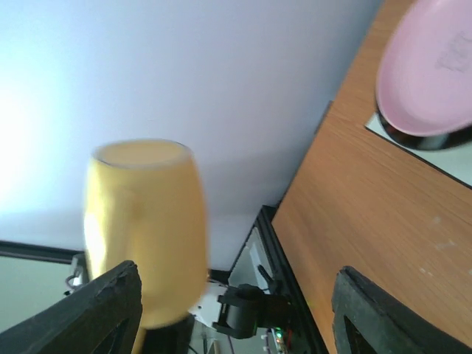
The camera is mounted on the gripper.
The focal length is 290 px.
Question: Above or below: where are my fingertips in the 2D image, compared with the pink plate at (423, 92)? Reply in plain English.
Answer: The fingertips appear below the pink plate at (423, 92) in the 2D image.

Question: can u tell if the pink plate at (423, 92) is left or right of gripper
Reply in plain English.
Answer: To bring the tool in line with the pink plate at (423, 92), nudge it right.

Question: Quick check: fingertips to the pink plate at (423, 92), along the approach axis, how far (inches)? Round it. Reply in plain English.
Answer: Along the gripper's pointing direction, the pink plate at (423, 92) lies ahead of the fingertips by 12 in.

